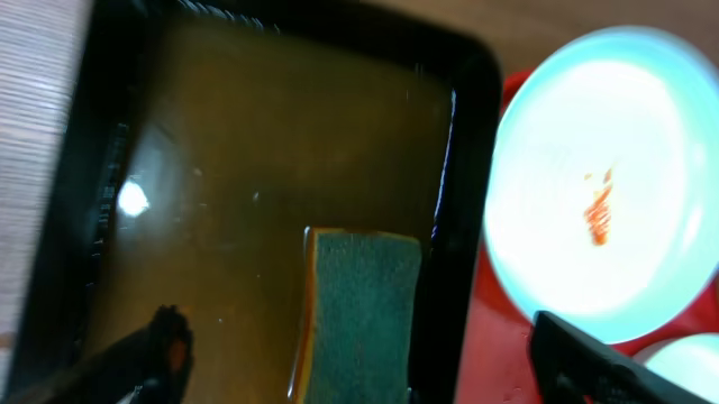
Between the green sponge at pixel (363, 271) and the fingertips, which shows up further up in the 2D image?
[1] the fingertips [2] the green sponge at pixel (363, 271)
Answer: [2]
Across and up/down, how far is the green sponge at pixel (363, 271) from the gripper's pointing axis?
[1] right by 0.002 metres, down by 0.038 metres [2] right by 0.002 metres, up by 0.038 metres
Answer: [1]
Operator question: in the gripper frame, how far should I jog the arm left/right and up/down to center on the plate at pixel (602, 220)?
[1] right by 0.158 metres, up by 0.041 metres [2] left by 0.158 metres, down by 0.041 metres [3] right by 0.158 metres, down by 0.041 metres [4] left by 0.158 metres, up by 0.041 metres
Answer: [3]
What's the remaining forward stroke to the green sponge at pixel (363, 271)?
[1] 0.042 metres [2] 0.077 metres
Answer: [2]
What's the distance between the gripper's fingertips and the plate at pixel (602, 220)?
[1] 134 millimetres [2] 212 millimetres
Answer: [2]
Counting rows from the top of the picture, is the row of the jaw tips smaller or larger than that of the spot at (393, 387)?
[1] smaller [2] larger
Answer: [1]
